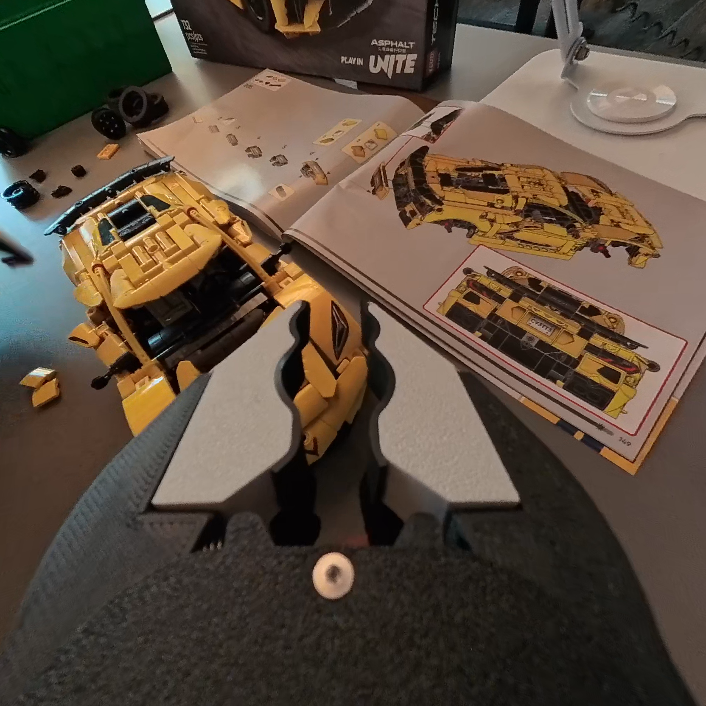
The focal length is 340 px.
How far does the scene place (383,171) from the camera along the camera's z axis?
0.273 metres

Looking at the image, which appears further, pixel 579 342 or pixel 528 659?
pixel 579 342

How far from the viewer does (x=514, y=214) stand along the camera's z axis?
0.248m

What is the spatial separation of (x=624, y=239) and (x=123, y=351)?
32.3cm

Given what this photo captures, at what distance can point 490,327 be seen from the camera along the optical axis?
21.4 centimetres

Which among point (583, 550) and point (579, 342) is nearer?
point (583, 550)

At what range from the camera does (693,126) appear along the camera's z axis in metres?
0.269

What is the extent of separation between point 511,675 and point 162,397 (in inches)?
6.64

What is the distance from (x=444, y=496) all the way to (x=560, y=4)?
1.238 ft

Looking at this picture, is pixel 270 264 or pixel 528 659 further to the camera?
pixel 270 264

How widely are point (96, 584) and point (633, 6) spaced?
2750 millimetres

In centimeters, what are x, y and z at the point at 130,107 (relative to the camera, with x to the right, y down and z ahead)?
(-28.0, -30.9, 40.6)

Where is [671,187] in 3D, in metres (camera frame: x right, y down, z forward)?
(0.224, -0.118, 0.245)

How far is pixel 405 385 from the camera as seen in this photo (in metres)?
0.091

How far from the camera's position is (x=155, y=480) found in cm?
6.7

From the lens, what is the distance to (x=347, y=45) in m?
0.355

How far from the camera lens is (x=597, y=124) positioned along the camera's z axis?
281 mm

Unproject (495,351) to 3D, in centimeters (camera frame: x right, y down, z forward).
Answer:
(8.4, -0.2, 20.7)

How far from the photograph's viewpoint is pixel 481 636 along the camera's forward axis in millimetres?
46

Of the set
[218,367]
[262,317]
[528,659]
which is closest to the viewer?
[528,659]

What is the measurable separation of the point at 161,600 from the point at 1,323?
361 millimetres

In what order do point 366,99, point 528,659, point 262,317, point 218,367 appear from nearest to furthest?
1. point 528,659
2. point 218,367
3. point 262,317
4. point 366,99

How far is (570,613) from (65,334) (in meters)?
0.338
